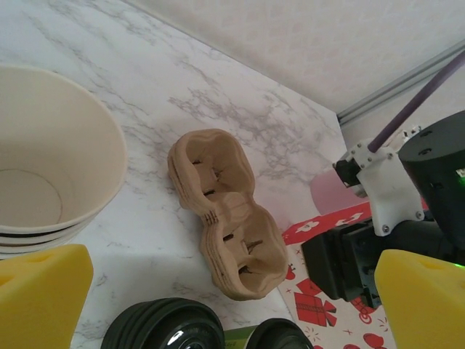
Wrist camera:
- axial distance tip to the black lid at [277, 334] (mm): 83
- the black lid at [277, 334] lateral offset from the gripper axis (mm): right by 39
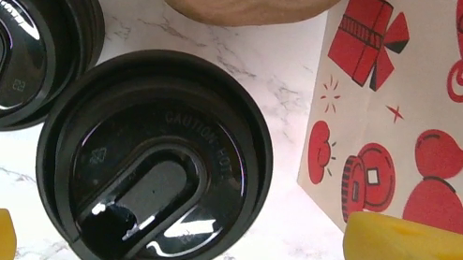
- axial distance tip to the gift bag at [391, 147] (mm): 79
- the gift bag lateral offset from the gripper axis (mm): right by 101
